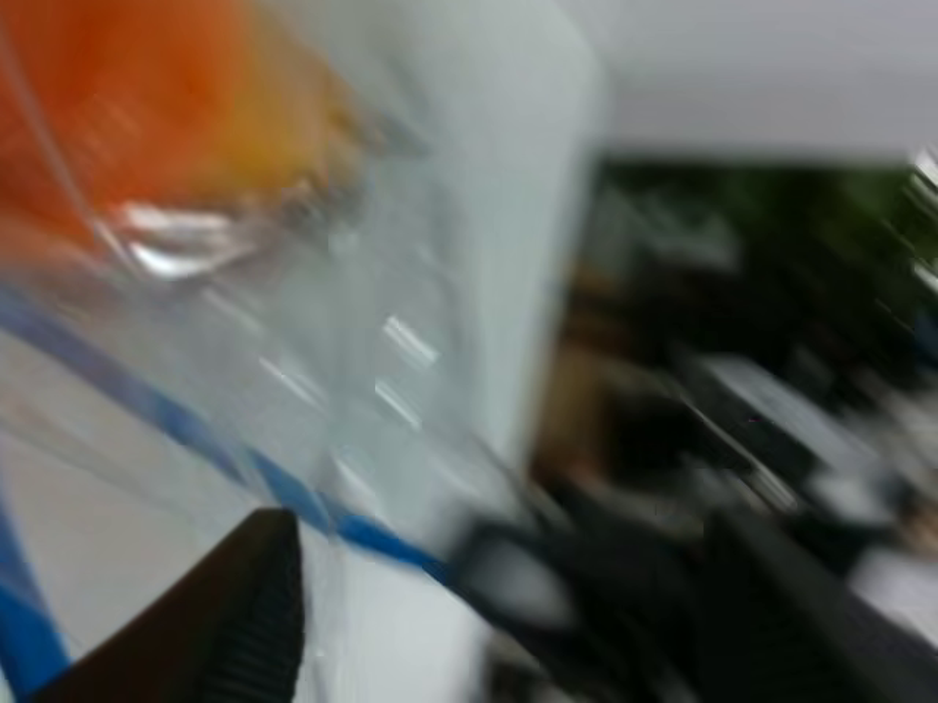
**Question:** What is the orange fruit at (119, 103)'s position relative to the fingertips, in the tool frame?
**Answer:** left by 9.4 centimeters, up by 4.6 centimeters, forward by 13.5 centimeters

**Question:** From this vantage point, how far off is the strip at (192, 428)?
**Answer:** 27.4 centimeters

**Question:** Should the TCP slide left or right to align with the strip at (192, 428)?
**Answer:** left

